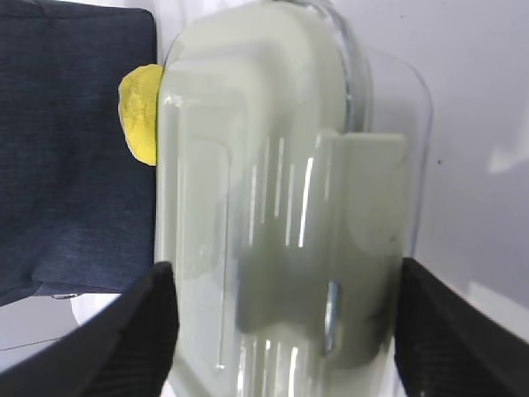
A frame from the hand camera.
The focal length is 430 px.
1. How far does the arm still need to advance before the fingertips are even with the fabric near (x=77, y=195)?
Around 0.183 metres.
2. To grab the fabric near (x=77, y=195), do I steer left or right?
Left.
